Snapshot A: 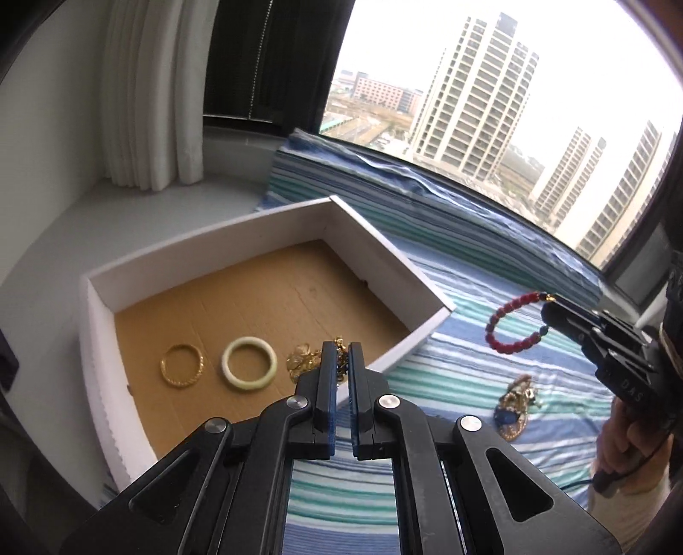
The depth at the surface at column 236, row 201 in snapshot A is 23.0 inches.
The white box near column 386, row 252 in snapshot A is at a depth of 16.8 inches.
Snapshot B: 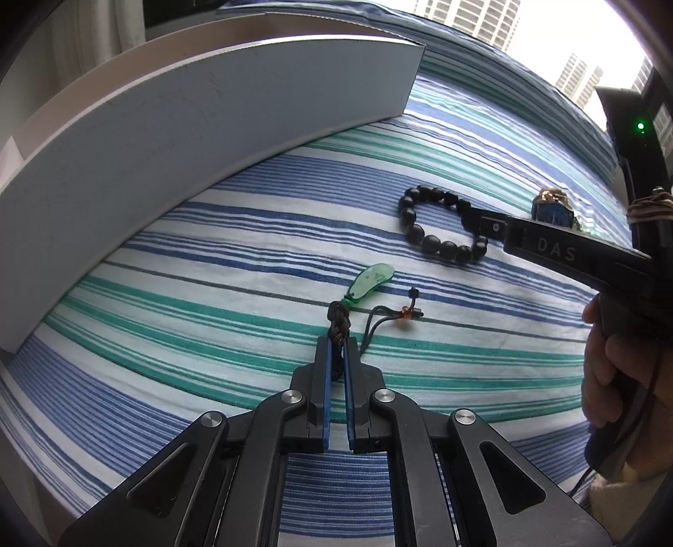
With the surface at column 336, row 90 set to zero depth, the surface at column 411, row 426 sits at -4.4 inches.
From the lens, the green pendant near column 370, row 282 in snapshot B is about 5.7 inches away.
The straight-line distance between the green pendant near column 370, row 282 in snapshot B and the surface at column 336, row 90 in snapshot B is 6.3 inches.
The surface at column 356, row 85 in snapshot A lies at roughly 21.9 inches from the camera.
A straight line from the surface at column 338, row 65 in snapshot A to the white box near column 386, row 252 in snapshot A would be 21.0 inches long.
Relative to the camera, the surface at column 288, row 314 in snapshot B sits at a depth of 5.3 inches.
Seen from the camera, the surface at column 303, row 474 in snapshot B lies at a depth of 3.8 inches.
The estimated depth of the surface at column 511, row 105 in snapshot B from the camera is 15.8 inches.
